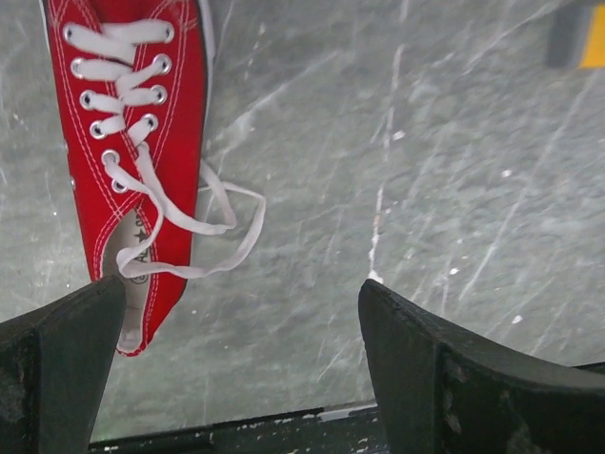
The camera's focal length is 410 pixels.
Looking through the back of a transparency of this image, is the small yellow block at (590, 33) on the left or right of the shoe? Left
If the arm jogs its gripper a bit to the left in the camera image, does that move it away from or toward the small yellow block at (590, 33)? Away from
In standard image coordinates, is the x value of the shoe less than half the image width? Yes
